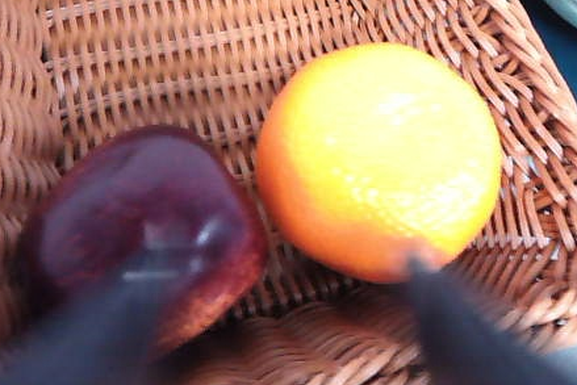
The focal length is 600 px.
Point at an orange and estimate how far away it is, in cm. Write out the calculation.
Position in the image: (380, 157)
Endpoints: (272, 107), (488, 215)
Size in pixels = sqrt((488 - 272)^2 + (215 - 107)^2) = 241 px
Real size: about 7.2 cm
Depth = focal length * real size / size in pixels = 600 * 7.2 / 241 = 17.9 cm
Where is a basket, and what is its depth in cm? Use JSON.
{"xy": [46, 38], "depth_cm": 23.0}
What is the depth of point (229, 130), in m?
0.229
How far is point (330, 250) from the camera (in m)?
0.174
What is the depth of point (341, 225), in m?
0.167
